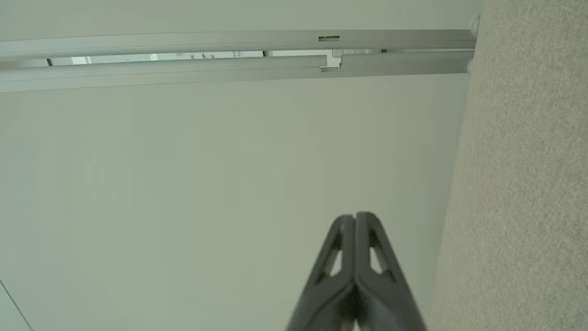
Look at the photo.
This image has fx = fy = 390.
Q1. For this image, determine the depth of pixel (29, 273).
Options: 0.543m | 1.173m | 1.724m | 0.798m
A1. 0.798m

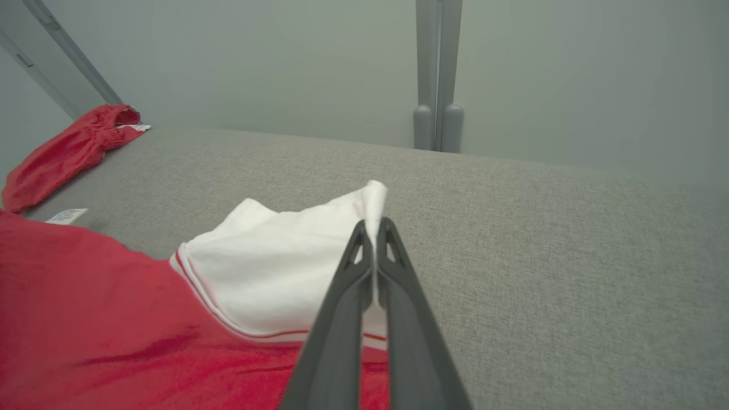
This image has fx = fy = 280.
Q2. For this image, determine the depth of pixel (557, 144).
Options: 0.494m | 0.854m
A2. 0.494m

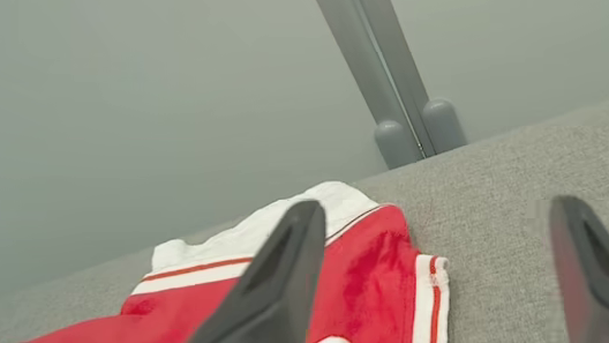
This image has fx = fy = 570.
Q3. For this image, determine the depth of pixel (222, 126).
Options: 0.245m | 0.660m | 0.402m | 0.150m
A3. 0.660m

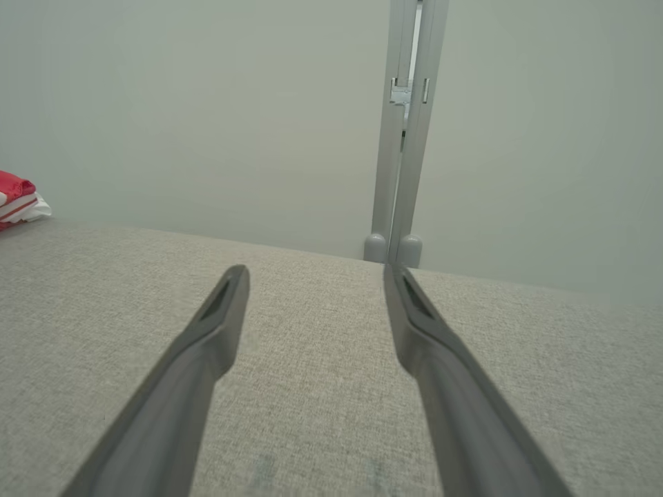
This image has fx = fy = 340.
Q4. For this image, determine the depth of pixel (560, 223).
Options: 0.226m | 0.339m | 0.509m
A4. 0.509m

